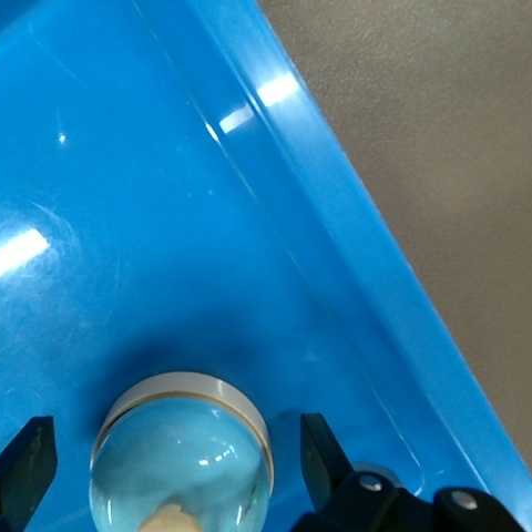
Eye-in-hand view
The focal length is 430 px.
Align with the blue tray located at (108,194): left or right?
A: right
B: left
B
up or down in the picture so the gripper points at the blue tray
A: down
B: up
B
